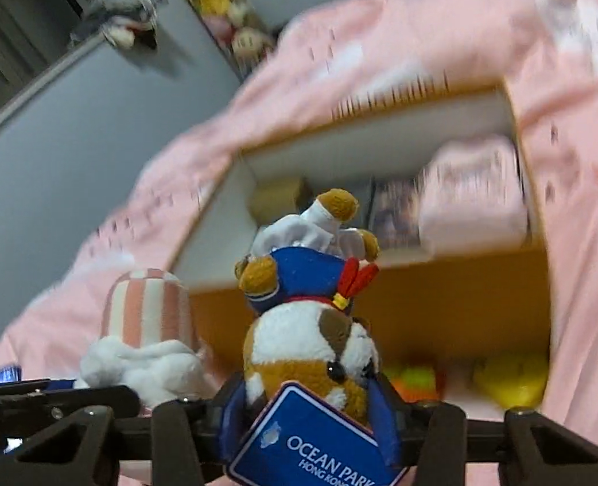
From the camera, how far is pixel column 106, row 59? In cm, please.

Approximately 154.5 centimetres

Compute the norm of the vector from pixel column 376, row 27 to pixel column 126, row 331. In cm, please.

Approximately 68.5 centimetres

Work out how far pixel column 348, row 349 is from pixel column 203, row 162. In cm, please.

Approximately 58.6 centimetres

